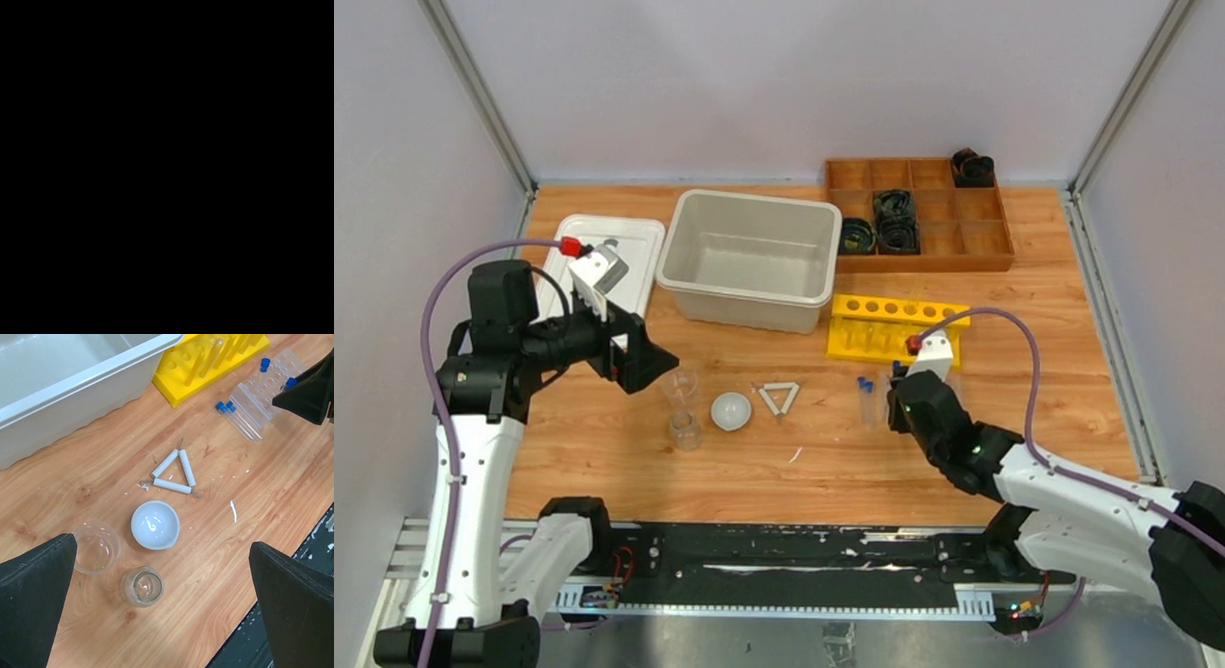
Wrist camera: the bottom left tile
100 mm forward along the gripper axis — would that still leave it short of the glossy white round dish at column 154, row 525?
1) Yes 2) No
1
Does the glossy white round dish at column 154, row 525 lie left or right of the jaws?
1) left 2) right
1
